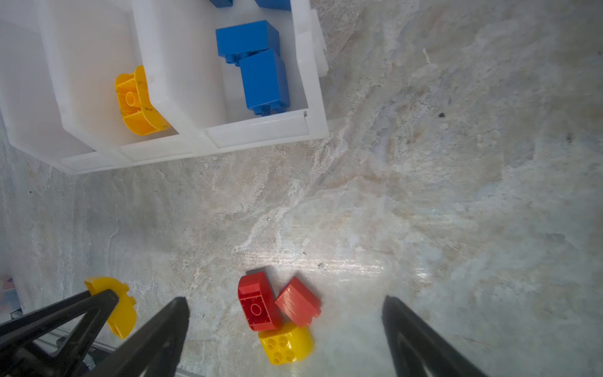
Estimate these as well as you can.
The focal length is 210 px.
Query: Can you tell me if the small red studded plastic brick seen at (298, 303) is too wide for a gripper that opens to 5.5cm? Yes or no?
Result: No
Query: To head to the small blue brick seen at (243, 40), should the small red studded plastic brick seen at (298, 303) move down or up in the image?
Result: up
